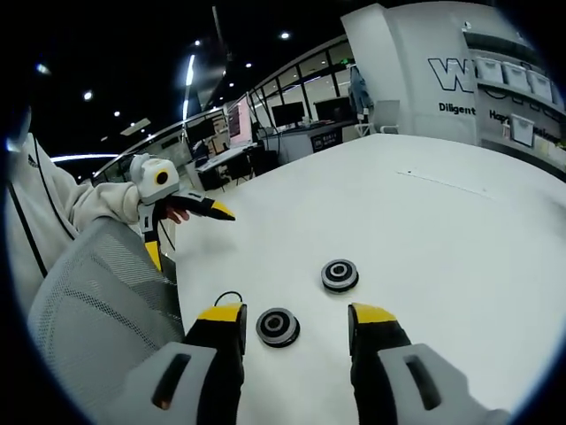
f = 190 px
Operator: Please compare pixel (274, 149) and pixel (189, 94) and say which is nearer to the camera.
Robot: The closer one is pixel (274, 149).
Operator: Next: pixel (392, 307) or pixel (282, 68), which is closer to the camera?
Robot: That would be pixel (392, 307).
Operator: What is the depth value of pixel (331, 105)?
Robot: That's 9.5 feet.
